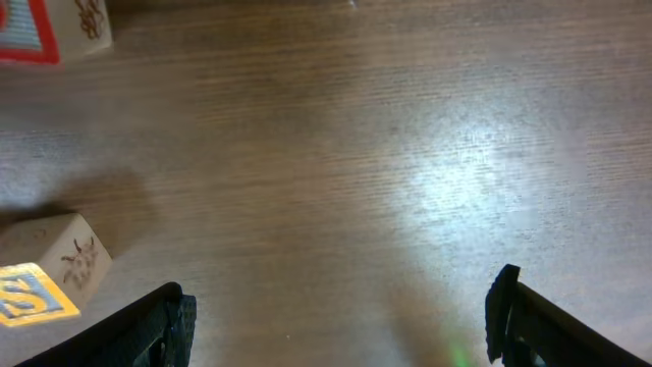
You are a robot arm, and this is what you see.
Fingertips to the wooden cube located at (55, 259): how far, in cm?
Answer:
Roughly 10.9 cm.
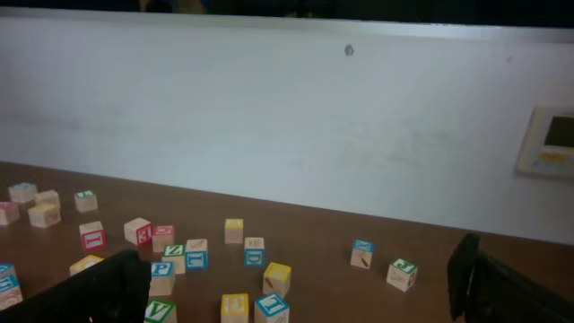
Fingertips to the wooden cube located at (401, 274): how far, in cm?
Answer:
Roughly 38.9 cm.
